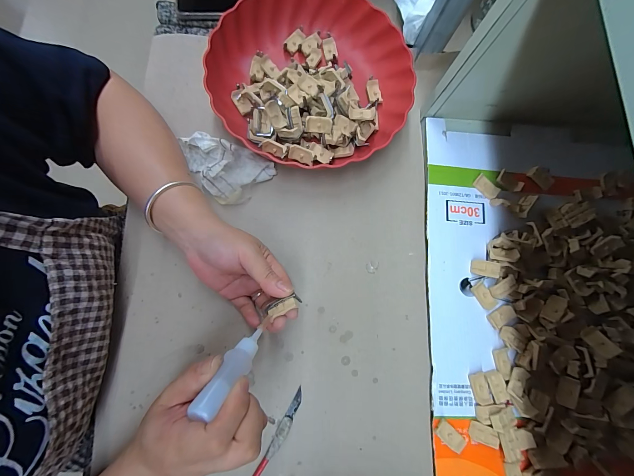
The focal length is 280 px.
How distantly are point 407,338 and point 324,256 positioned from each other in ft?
0.445

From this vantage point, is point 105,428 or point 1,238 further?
point 105,428

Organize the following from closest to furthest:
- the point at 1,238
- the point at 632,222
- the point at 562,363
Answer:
the point at 1,238 < the point at 562,363 < the point at 632,222

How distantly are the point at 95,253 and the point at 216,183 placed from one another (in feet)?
0.448

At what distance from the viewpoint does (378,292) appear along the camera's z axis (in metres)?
0.333

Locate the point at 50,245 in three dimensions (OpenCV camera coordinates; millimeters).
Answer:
(-204, 5, 212)

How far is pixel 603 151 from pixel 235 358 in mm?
520

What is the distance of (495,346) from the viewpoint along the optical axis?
1.032 feet

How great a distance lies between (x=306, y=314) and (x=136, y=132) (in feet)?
0.855

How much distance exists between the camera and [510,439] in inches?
11.27

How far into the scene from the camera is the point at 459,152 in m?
0.353

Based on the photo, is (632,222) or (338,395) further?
(632,222)

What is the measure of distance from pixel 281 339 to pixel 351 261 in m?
0.122

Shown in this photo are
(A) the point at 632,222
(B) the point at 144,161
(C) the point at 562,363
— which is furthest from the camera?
(A) the point at 632,222

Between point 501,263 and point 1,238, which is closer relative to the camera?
point 1,238

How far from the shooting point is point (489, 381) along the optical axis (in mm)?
302

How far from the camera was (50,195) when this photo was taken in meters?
0.226

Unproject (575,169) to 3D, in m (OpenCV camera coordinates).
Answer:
(0.340, -0.090, 0.364)

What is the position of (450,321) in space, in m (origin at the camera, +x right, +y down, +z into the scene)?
(0.154, 0.097, 0.319)

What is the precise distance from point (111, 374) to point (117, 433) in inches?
2.33

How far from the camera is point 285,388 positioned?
0.999 ft

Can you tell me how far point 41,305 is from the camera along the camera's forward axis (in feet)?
0.691

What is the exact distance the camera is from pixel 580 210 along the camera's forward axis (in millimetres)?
336
